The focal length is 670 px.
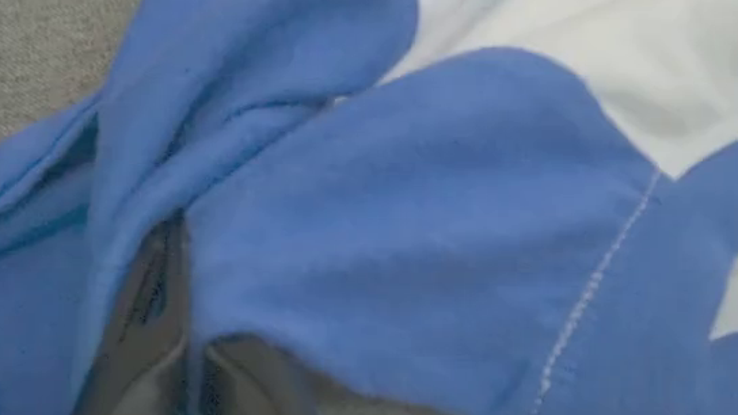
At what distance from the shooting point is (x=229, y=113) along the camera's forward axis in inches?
4.31

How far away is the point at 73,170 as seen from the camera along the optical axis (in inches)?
4.57

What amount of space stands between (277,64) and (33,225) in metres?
0.056

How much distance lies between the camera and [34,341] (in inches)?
4.39

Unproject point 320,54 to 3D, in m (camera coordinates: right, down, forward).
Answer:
(-0.008, -0.026, 0.114)

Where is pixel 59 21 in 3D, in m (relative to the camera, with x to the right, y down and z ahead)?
(-0.067, -0.042, 0.133)

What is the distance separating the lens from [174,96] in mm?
102

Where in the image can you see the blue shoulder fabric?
(388, 206)

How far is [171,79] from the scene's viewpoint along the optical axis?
0.102 meters

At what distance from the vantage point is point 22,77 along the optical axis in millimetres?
126

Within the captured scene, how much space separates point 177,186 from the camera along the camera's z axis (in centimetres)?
10.0

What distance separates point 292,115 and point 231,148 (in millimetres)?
13

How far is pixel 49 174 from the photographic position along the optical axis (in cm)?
11.5
